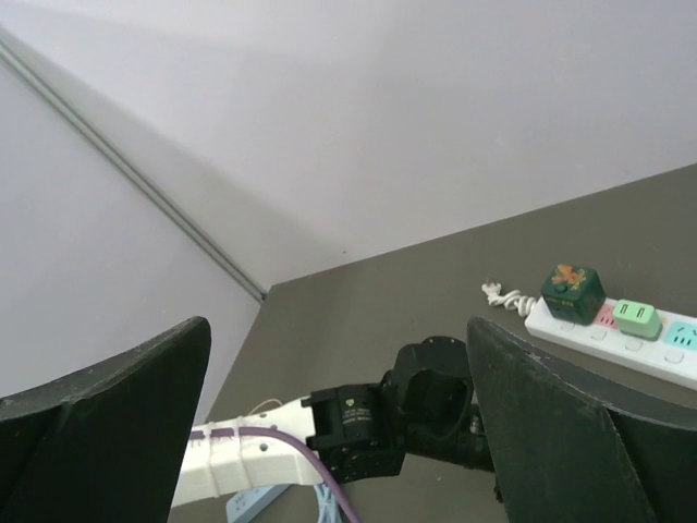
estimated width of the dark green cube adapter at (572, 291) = 8.3 centimetres
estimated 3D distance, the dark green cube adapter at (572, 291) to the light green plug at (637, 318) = 7.9 centimetres
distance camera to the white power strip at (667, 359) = 48.1 centimetres
